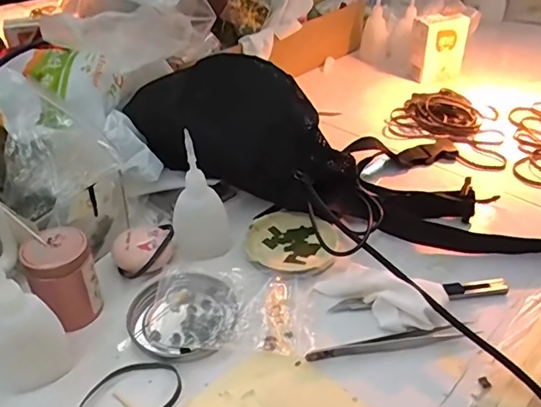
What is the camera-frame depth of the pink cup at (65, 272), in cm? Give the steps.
Edge pixels: (45, 230), (84, 326)
True size across the line of sight ~ 7.6 cm
Size in the image = sqrt((84 - 45)**2 + (326 - 230)**2) = 104 px
Focal length ~ 520 px
Distance from the camera = focal length * true size / size in the image = 520 * 7.6 / 104 = 38.0 cm
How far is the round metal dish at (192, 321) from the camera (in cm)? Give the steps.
Edge pixels: (129, 307), (237, 306)
True size across the line of sight ~ 8.0 cm
Size in the image = sqrt((237 - 129)**2 + (307 - 306)**2) = 108 px
Distance from the camera = focal length * true size / size in the image = 520 * 8.0 / 108 = 38.5 cm
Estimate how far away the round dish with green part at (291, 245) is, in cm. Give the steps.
Edge pixels: (246, 236), (338, 248)
True size across the line of sight ~ 8.1 cm
Size in the image = sqrt((338 - 246)**2 + (248 - 236)**2) = 93 px
Distance from the camera = focal length * true size / size in the image = 520 * 8.1 / 93 = 45.3 cm
